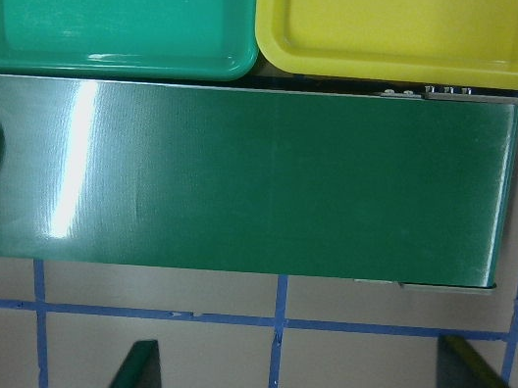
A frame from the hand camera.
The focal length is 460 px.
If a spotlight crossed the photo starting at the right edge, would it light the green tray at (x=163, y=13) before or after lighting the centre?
After.
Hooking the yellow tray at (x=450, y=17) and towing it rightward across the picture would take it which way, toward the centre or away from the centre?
Away from the centre.
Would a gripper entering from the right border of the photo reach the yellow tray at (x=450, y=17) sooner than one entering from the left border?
Yes.
